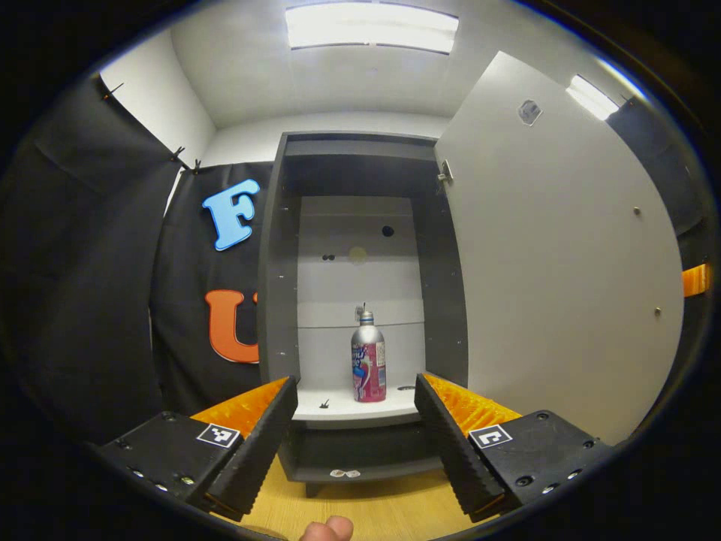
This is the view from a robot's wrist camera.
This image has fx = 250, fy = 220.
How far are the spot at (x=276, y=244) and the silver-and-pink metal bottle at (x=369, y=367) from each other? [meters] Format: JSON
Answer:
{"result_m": 0.317}
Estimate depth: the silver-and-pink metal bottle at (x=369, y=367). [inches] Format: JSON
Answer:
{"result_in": 16.1}
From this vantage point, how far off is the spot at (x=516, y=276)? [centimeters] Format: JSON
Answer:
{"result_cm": 27.5}
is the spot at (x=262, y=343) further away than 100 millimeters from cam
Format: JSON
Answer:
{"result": true}
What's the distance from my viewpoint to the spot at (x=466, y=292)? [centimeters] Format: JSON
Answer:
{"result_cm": 40.8}
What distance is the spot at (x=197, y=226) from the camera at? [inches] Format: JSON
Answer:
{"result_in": 33.8}
